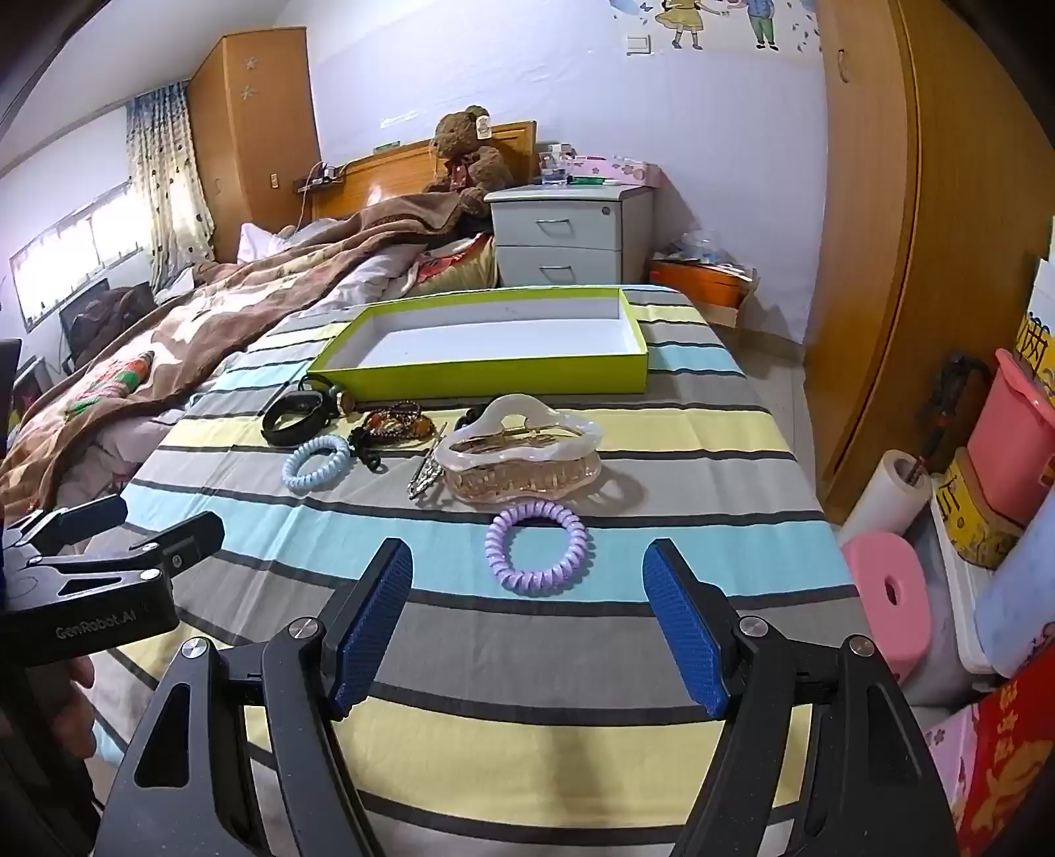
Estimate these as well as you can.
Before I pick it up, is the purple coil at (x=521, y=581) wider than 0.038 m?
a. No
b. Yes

b

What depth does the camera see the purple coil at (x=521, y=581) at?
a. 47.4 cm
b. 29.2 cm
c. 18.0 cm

c

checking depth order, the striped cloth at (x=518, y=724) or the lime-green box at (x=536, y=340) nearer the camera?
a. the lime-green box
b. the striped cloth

b

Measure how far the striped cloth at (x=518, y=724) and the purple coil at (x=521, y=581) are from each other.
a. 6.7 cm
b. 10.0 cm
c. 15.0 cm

a

